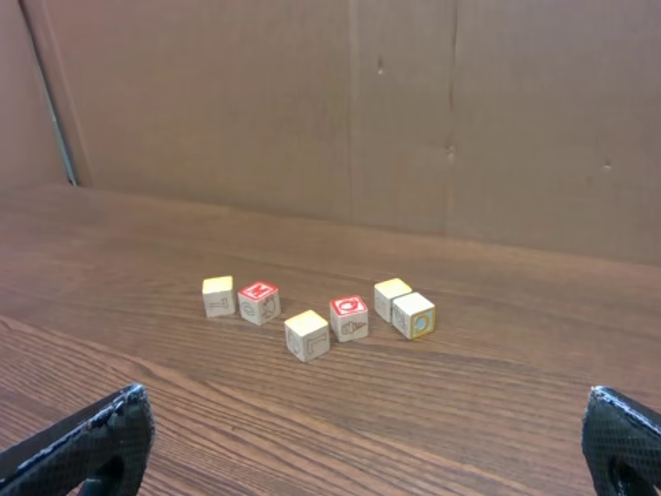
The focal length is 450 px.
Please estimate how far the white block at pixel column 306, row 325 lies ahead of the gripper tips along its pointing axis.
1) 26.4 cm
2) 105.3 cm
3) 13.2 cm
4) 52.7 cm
1)
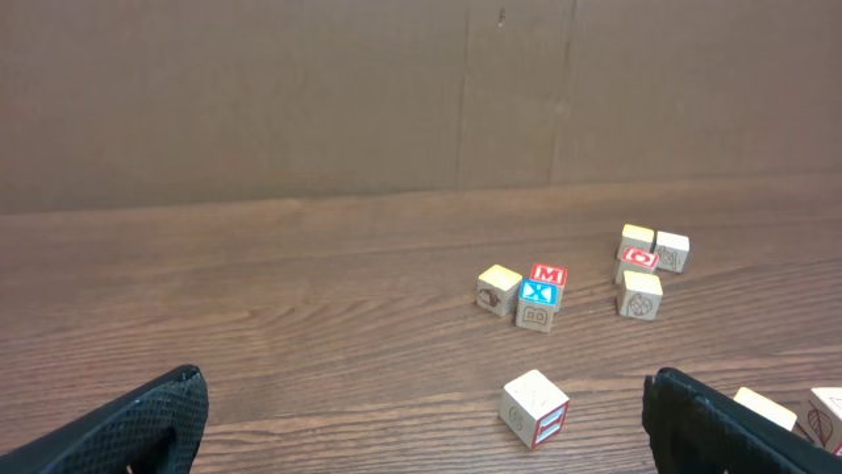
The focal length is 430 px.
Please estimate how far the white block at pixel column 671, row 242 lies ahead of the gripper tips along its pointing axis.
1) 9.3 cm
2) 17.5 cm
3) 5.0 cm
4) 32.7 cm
4)
